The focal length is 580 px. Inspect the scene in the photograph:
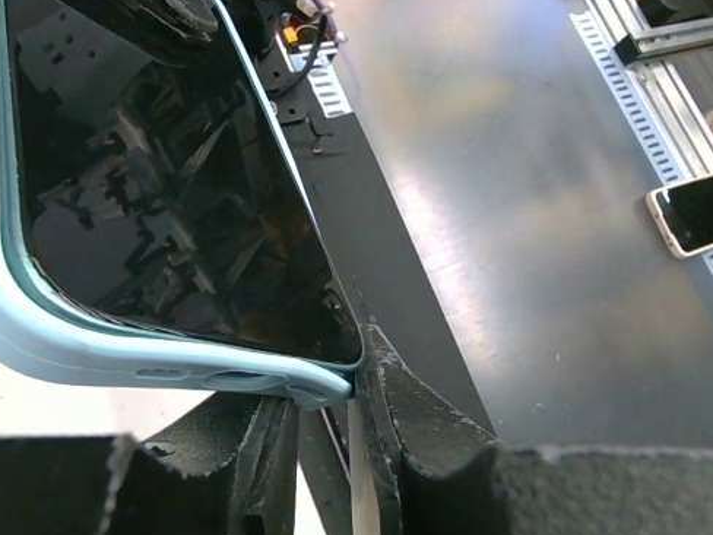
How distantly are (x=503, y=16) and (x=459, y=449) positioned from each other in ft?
2.196

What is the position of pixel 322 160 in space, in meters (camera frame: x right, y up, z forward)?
(-0.031, 0.095, 0.508)

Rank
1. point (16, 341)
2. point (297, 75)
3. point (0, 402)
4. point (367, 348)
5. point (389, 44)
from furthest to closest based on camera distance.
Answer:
1. point (389, 44)
2. point (297, 75)
3. point (0, 402)
4. point (367, 348)
5. point (16, 341)

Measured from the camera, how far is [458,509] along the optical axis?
4.0 centimetres

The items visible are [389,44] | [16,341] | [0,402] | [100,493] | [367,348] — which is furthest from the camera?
[389,44]

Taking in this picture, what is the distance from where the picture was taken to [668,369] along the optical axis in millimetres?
569

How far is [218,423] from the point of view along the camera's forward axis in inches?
3.24

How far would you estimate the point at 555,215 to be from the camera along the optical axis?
58.4 centimetres

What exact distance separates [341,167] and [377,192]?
0.130 ft

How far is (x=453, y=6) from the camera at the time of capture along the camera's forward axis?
629mm

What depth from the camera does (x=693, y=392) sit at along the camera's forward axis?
568 mm

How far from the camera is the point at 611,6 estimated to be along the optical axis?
0.709 metres

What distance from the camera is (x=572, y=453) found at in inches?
1.34

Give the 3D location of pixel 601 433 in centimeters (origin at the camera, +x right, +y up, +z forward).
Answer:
(21.7, -14.7, 51.7)

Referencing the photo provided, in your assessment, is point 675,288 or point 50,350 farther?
point 675,288

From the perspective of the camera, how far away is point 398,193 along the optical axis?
527 mm

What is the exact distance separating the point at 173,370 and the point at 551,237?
0.537 m

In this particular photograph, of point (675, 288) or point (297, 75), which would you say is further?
point (675, 288)

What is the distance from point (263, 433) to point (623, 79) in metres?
0.729

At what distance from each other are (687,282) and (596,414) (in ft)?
0.656

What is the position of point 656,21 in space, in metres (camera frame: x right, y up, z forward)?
(0.372, 0.306, 0.723)

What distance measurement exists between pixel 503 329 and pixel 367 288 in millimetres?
132

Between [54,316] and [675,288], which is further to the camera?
[675,288]
